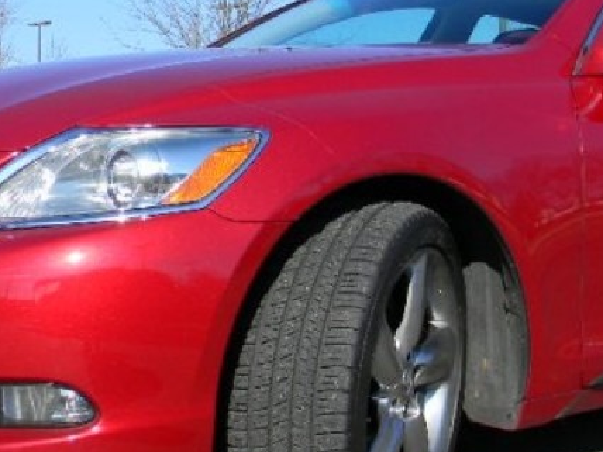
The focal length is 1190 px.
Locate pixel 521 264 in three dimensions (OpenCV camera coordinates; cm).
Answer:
(51, 9, 274)

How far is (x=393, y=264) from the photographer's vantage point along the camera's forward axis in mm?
2439

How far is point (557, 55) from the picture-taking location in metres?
2.99

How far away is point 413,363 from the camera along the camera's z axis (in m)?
2.64

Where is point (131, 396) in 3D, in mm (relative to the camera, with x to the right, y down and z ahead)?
(-308, 309, 2200)

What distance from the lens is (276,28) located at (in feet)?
12.9

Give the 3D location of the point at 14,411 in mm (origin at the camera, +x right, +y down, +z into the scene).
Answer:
(-522, 337, 2213)

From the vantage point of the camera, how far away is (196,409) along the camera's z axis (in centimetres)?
225

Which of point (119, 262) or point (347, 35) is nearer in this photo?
point (119, 262)

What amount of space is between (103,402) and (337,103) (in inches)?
30.8

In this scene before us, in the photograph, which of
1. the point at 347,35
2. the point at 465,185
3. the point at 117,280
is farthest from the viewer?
the point at 347,35

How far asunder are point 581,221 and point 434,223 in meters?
0.47

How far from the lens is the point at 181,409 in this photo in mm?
2236

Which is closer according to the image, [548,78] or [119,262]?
[119,262]

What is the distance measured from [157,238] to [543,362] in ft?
3.53

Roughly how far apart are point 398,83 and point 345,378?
0.70m

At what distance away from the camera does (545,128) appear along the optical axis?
2.83 meters

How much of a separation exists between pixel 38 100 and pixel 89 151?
251 millimetres

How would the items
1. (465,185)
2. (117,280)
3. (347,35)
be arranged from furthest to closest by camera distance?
(347,35) > (465,185) > (117,280)

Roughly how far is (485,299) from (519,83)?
1.73 feet

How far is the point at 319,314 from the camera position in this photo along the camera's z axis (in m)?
2.35

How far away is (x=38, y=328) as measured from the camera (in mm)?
2142
